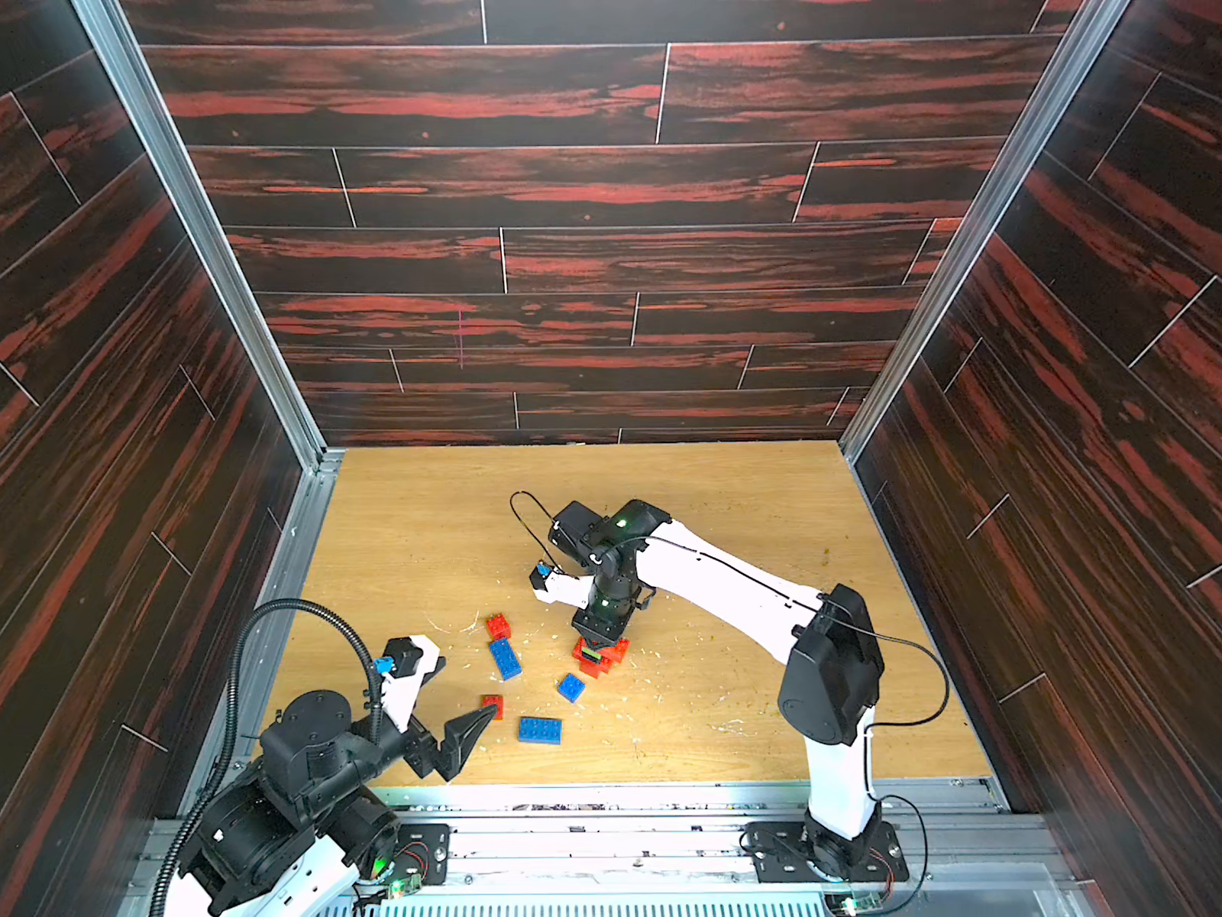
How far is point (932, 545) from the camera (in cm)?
99.1
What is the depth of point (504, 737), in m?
0.850
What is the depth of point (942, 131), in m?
0.777
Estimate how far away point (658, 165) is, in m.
0.795
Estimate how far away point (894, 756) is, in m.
0.838
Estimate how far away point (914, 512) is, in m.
1.039
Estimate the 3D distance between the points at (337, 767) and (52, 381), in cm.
53.6
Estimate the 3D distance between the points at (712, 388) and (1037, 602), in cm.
61.2
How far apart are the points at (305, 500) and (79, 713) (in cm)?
61.0
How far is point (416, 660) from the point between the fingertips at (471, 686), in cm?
12.4
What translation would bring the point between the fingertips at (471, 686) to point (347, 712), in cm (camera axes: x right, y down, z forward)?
-8.8, -2.8, -16.1
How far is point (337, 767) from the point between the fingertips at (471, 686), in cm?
18.7
